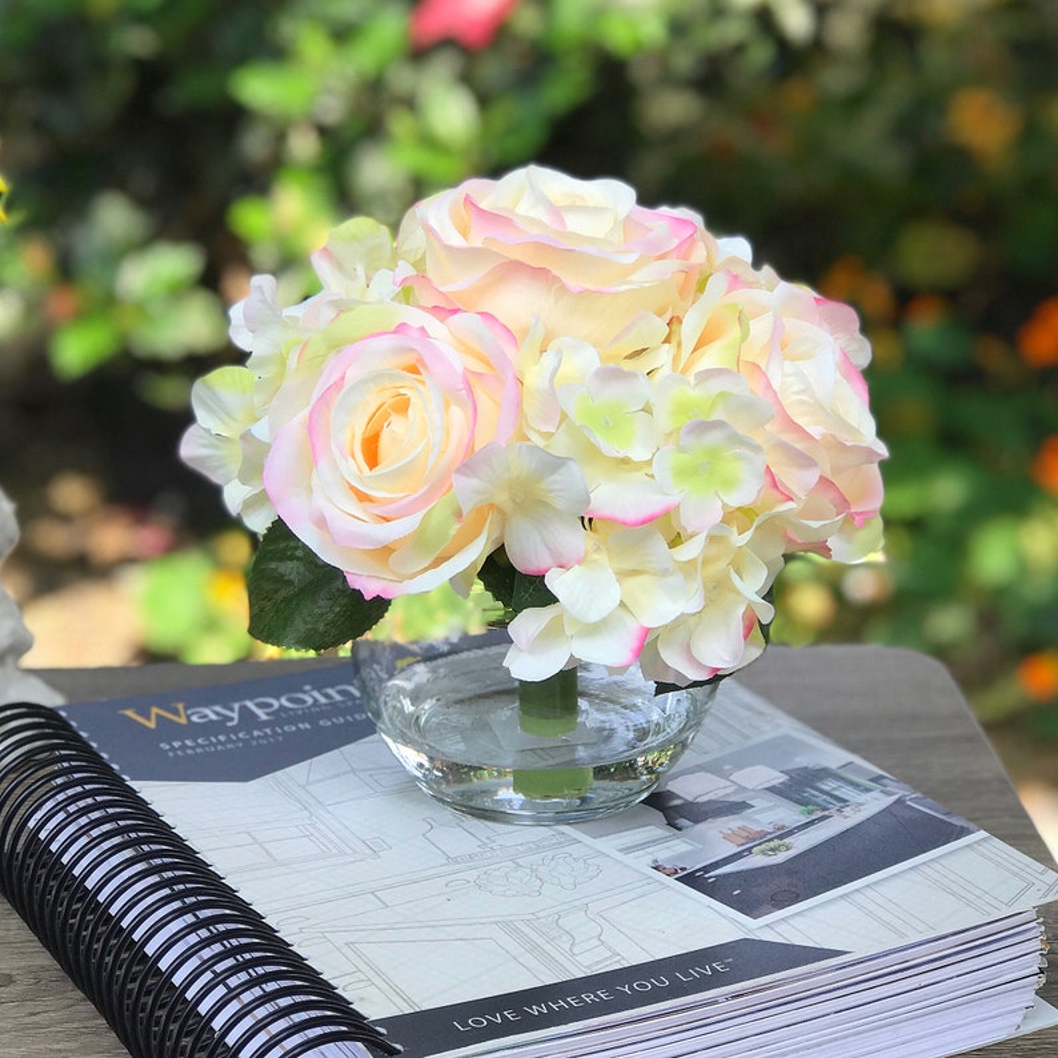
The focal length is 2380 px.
Question: Along its longest axis, how long is the pink and cream rose @ (557, 256)? (Unit: centimetres) No need to be exact.
Answer: 9

Question: how wide would u say the flower arrangement @ (544, 428) is
(Unit: centimetres) No need to be exact.
Answer: 20

Question: Work out how far the pink and cream rose @ (557, 256) is from the camera's viewpoint. (Unit: centimetres) No need to be exact.
Answer: 69

Question: how far the flower arrangement @ (544, 428) from the green stem @ (550, 722)
(Unit: centimetres) No need to be exact.
Answer: 12

